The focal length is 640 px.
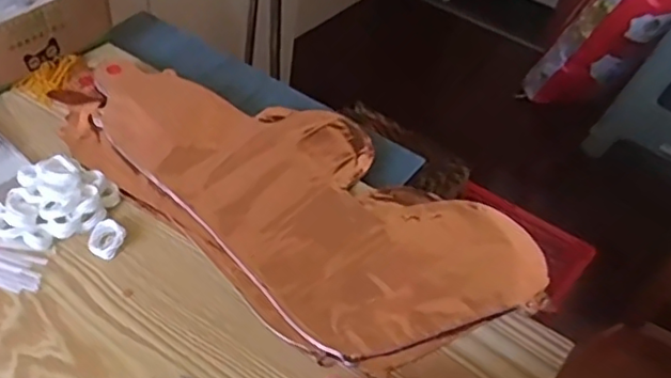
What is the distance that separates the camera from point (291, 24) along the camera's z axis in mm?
1698

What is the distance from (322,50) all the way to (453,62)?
1.304 ft

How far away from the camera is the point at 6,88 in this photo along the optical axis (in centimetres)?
62.6

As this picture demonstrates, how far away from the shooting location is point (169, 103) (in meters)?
0.619

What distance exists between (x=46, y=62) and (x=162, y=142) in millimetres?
179

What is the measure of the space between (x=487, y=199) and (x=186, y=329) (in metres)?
0.619

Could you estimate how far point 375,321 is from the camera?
48.9 cm

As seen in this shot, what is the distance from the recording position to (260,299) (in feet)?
1.621

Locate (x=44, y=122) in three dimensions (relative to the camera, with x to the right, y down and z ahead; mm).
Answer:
(-283, -66, 591)

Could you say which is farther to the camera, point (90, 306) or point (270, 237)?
point (270, 237)

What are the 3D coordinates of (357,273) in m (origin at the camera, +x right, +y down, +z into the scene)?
(0.016, 0.070, 0.520)

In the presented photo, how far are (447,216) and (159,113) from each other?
0.282 m

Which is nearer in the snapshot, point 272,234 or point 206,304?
point 206,304

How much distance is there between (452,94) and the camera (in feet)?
6.728

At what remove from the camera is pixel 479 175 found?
2.233 m

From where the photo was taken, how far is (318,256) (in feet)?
1.732

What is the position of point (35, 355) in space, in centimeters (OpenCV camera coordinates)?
(-22.0, 12.1, 42.9)

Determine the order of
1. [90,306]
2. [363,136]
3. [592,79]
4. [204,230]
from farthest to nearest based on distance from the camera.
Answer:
[592,79], [363,136], [204,230], [90,306]

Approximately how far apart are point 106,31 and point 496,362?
1.735 ft

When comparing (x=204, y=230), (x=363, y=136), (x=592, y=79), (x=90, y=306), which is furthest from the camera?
(x=592, y=79)

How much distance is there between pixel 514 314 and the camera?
52.2cm

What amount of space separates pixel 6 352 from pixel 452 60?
178.2 centimetres

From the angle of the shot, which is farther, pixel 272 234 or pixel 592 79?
pixel 592 79
